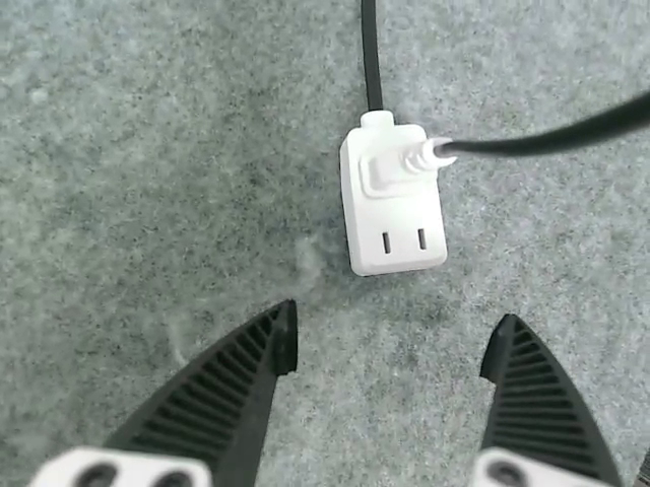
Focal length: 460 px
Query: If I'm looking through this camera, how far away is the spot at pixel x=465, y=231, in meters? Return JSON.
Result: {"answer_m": 0.174}
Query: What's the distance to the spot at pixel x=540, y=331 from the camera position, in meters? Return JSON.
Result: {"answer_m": 0.172}
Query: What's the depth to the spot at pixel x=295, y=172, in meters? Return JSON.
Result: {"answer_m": 0.168}
